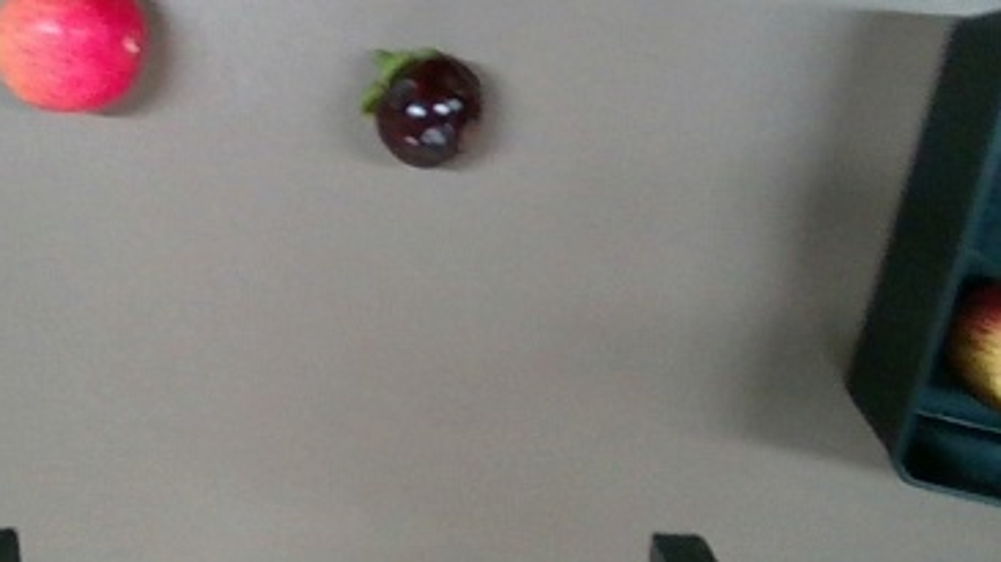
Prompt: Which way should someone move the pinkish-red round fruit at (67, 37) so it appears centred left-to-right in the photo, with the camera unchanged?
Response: Right

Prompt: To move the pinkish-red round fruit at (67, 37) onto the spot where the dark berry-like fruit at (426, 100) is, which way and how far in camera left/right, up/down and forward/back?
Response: 18.4 centimetres to the right, 3.2 centimetres down, 0.8 centimetres forward

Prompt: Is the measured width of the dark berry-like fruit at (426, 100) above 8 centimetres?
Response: No

